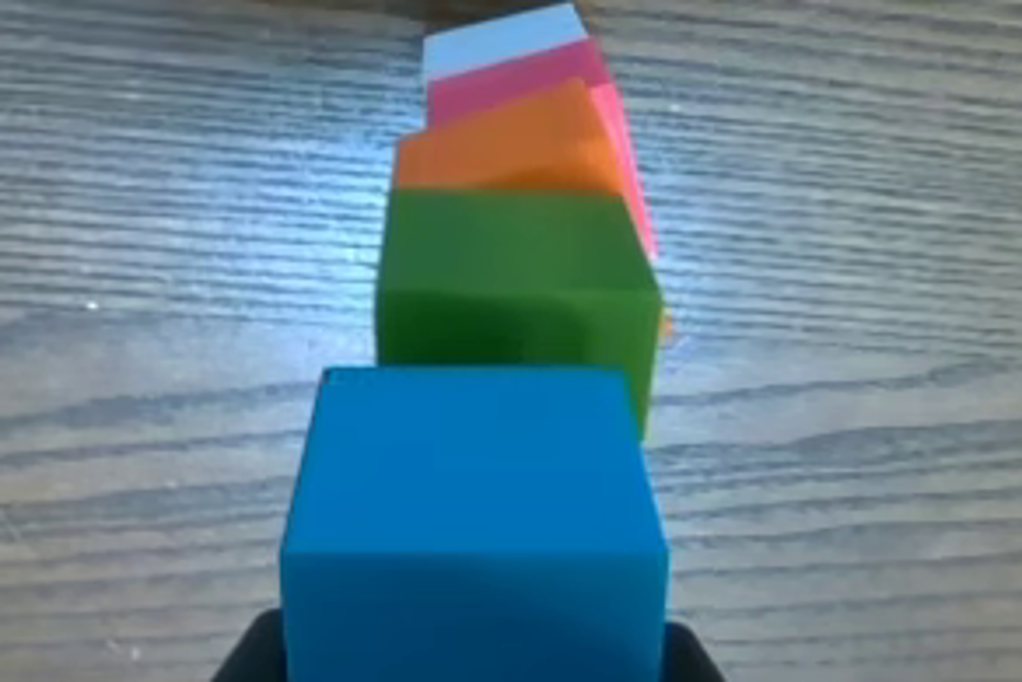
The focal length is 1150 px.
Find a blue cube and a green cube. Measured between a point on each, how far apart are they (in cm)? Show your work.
Blue cube: pixel (477, 547), depth ≈ 7.7 cm
Green cube: pixel (516, 285), depth ≈ 10.5 cm
Gap across the image ≈ 1.8 cm
Depth gap = 10.5 − 7.7 = 2.8 cm
Distance = √(gap across the image² + depth gap²) = √(1.8² + 2.8²) = 3.3 cm
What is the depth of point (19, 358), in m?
0.214
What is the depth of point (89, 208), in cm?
20.3
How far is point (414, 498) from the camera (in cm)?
8.1
